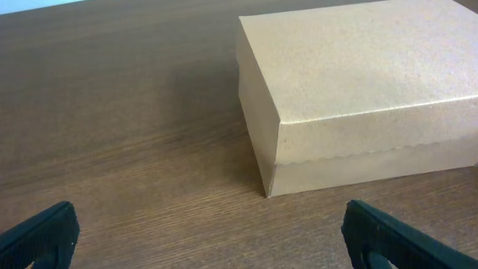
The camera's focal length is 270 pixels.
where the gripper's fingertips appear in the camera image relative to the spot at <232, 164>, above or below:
below
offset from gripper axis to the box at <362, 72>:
right 10.2 cm, up 1.8 cm
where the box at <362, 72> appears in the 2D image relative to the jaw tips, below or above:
above
